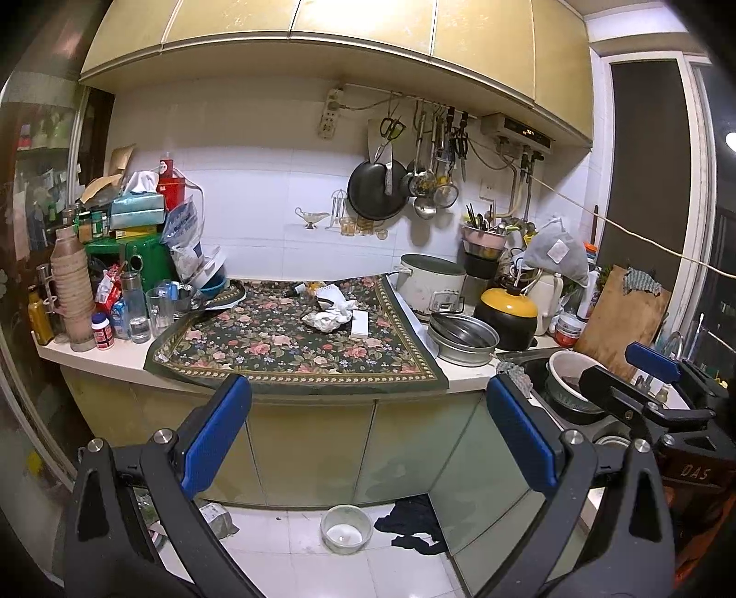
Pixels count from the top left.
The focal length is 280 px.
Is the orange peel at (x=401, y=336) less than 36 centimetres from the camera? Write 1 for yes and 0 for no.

not in the image

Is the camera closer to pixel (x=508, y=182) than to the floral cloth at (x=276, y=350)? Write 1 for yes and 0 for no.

0

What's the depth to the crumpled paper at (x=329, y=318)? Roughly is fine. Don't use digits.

eighty-three centimetres

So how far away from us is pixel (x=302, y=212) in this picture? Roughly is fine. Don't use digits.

one hundred two centimetres

